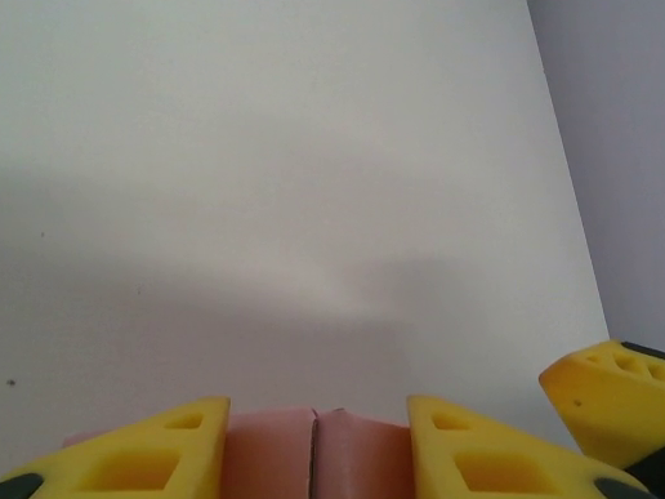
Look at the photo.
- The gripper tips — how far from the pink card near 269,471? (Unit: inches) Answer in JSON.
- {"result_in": 0.7}
